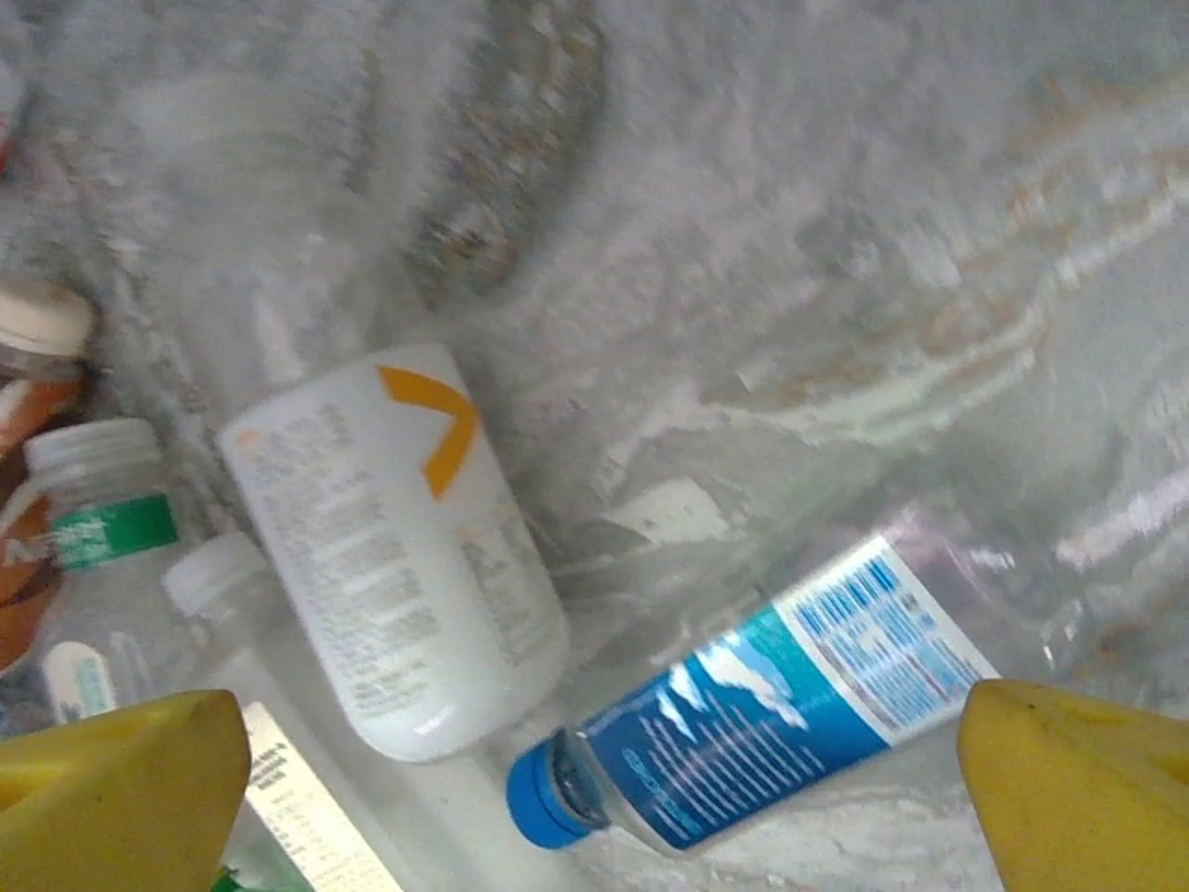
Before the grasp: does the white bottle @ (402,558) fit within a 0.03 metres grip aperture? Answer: No.
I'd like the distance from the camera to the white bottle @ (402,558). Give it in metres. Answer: Approximately 0.176 metres.
